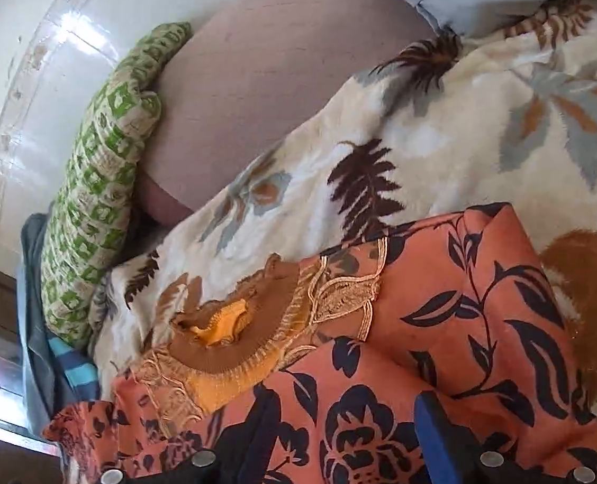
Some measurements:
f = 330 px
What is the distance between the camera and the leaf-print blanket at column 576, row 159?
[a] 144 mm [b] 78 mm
a
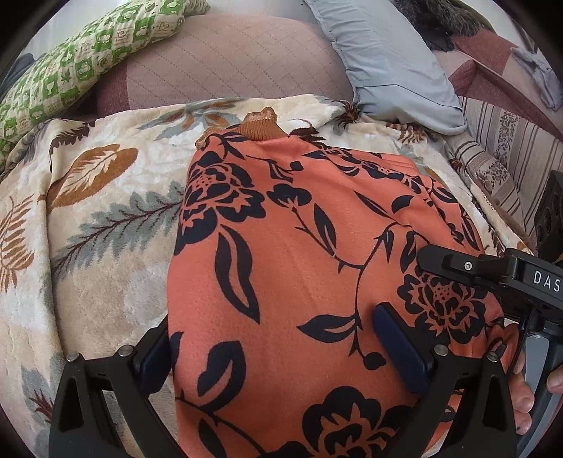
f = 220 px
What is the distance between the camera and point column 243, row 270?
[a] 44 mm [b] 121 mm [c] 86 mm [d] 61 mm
c
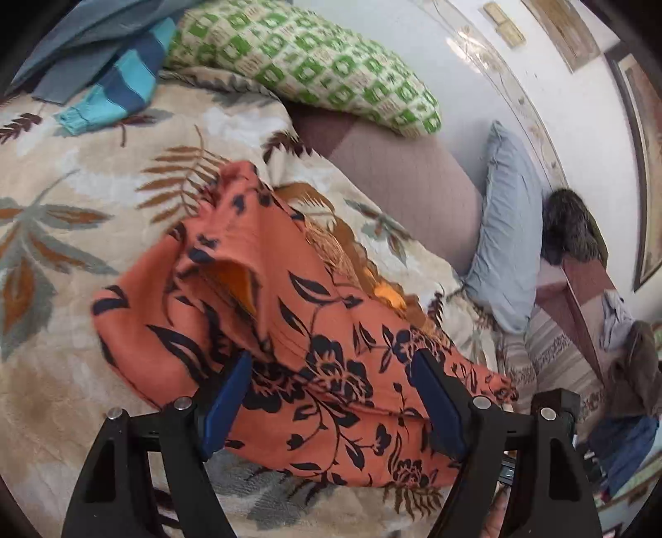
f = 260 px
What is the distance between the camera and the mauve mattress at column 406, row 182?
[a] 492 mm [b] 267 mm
a
